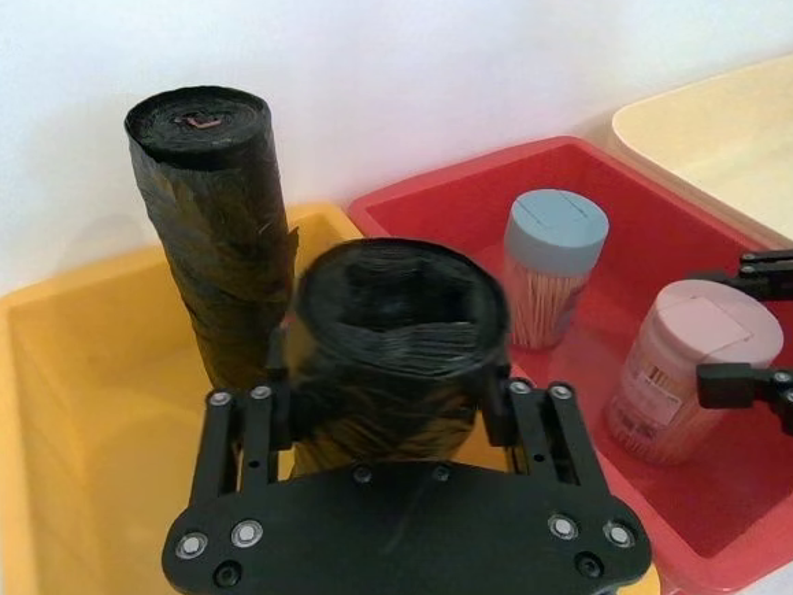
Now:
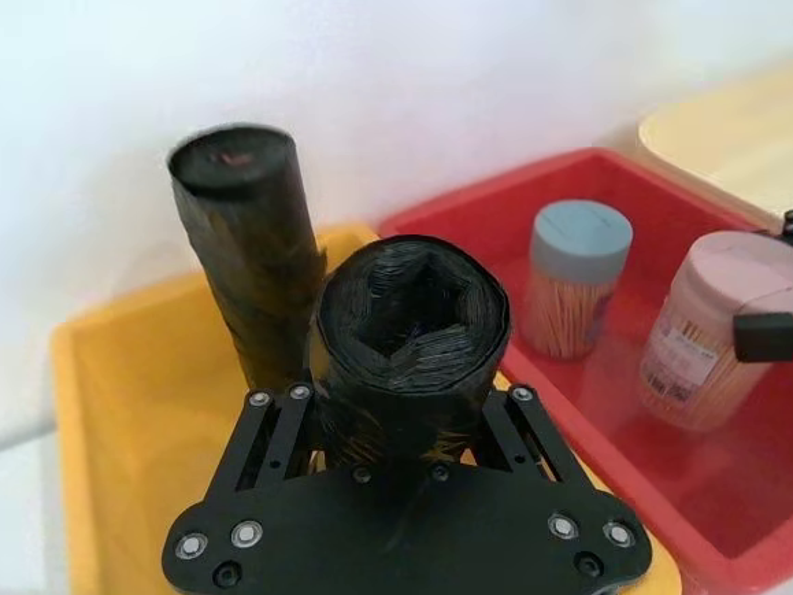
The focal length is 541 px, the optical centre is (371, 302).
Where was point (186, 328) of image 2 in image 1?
[139, 307]
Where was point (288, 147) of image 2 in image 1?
[262, 113]
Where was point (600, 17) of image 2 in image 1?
[584, 1]
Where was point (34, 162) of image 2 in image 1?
out of view
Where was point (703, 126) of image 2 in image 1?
[672, 122]
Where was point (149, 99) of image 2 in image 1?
[104, 50]
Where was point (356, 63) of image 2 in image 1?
[334, 29]
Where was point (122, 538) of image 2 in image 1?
[63, 537]
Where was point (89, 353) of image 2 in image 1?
[28, 331]
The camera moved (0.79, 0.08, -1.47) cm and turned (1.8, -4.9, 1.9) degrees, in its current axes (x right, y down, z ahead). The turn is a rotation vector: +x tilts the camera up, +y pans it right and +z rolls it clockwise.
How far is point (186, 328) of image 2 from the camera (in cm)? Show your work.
Same point in image 1: (139, 307)
Lens distortion: small
Without the rotation = (139, 307) rotated by (-1.8, 4.9, -1.9) degrees = (192, 330)
Disparity in x = 192 - 186 = 6 px, too small to triangulate
Depth by eye ≈ 30.4 cm
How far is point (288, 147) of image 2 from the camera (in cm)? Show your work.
Same point in image 1: (262, 113)
Lens distortion: small
Without the rotation = (262, 113) rotated by (-1.8, 4.9, -1.9) degrees = (305, 137)
Disparity in x = 305 - 288 = 17 px
Pixels from centre = 305 - 371 = -66 px
Depth = (focal length × move right - pixels from centre × move ahead) / disparity = (541 × 0.79 - (-66) × (-1.47)) / 17 = (427.39 - 97.02) / 17 = 330.37 / 17 = 19.4 cm
